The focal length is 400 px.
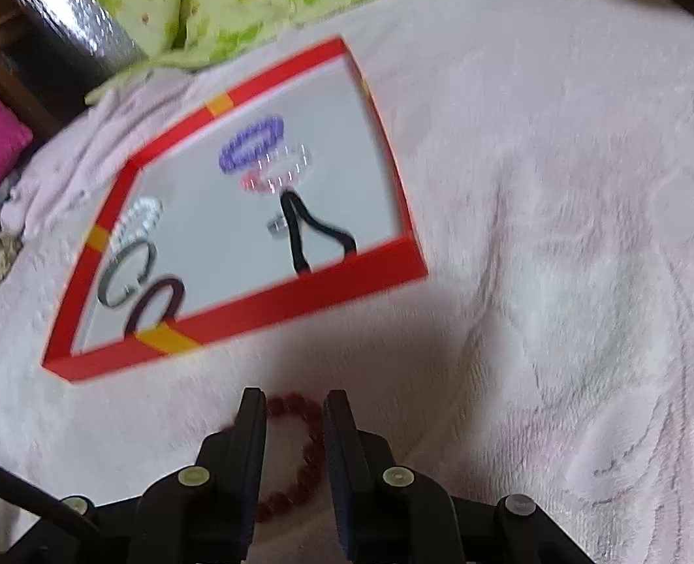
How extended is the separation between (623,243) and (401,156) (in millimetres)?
137

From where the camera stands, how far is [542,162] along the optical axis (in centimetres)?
19.4

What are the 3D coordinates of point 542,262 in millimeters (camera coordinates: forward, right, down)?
(157, 84, -9)

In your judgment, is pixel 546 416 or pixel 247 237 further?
pixel 247 237

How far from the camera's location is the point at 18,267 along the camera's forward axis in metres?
0.489

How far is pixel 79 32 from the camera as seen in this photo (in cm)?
74.1

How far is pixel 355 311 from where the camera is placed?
0.182 meters

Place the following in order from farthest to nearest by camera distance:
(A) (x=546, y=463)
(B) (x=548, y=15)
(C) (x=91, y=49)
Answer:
(C) (x=91, y=49) → (B) (x=548, y=15) → (A) (x=546, y=463)

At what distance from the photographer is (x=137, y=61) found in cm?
81.6

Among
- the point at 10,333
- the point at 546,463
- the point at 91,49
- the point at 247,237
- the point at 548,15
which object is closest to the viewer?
the point at 546,463

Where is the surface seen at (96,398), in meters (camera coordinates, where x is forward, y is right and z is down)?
(0.224, -0.167, 0.079)

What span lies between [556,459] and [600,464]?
0.67 inches

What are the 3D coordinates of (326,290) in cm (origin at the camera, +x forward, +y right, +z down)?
(17.6, -0.9, 0.4)

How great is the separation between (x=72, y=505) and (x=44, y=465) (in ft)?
0.772

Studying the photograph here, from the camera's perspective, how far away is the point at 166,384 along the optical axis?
0.202 meters

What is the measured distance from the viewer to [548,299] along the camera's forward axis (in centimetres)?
14.7

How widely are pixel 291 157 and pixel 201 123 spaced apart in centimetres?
16.3

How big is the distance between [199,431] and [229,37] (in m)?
0.678

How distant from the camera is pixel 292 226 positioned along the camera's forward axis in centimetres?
21.6

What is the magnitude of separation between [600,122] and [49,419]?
0.434 m

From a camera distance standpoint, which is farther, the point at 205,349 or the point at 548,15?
the point at 548,15

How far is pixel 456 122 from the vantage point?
0.235 meters

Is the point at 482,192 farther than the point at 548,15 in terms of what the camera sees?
No
